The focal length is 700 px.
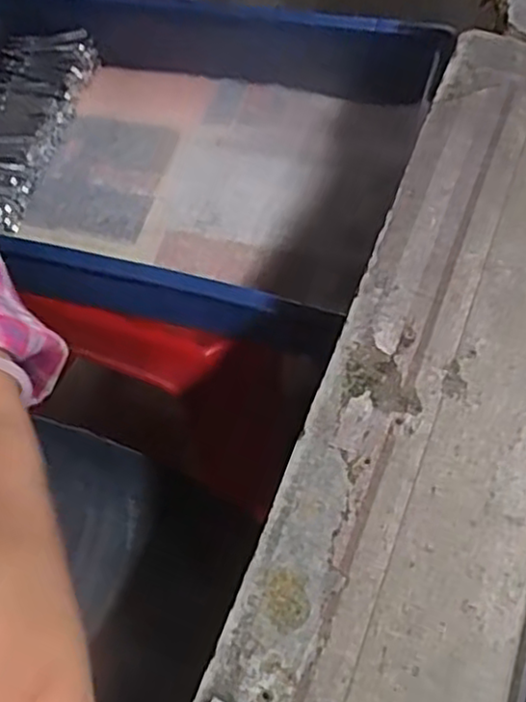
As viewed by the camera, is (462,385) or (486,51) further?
(486,51)

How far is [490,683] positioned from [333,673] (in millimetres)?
57

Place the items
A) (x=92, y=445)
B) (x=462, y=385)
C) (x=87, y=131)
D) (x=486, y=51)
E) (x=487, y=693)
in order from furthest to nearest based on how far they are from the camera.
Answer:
(x=87, y=131), (x=92, y=445), (x=486, y=51), (x=462, y=385), (x=487, y=693)

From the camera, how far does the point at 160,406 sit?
2.407ft

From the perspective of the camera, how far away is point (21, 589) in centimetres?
21.3

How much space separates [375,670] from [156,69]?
563 millimetres

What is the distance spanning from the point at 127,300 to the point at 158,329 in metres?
0.039

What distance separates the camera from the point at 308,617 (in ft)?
0.857

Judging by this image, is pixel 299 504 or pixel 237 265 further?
pixel 237 265

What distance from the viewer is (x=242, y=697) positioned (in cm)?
24.6

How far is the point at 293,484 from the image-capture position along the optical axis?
286 millimetres

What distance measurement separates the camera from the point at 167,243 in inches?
21.85

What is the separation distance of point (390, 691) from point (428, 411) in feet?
0.377

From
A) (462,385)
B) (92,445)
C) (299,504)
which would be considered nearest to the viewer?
(299,504)

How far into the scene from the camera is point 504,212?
0.361 m

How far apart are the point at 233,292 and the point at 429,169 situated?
144mm

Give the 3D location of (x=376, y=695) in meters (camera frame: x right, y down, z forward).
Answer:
(0.041, 0.125, 0.248)

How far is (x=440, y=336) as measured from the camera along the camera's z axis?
32.2 centimetres

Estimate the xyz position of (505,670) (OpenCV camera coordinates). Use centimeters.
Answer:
(8.9, 11.7, 25.3)

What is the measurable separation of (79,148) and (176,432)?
0.299 m

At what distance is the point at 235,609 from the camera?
0.262 meters

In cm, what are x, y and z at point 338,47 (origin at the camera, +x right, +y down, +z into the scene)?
(6.1, -24.5, 58.4)

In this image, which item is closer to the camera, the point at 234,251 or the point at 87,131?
the point at 234,251
